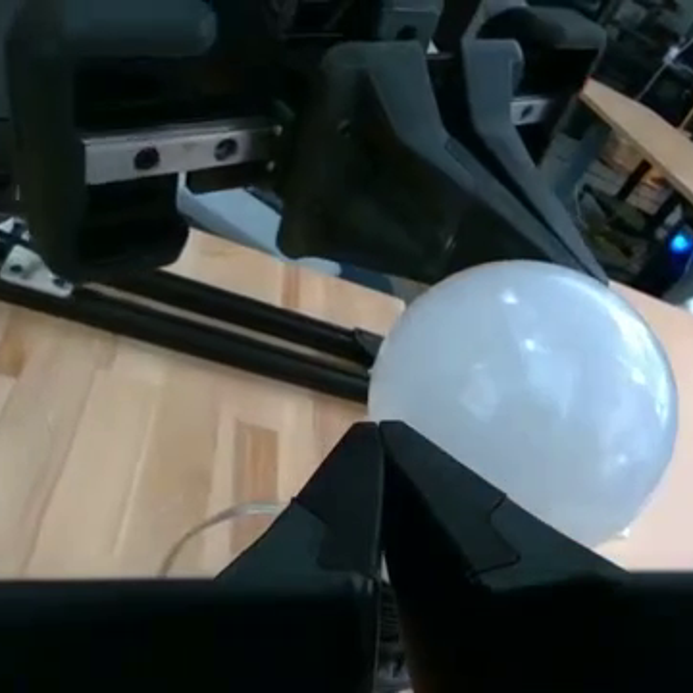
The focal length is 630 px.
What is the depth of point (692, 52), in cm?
355.1
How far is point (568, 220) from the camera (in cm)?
15.8
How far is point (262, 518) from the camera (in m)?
0.406
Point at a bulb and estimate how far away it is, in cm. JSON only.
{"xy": [522, 368], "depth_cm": 11.2}
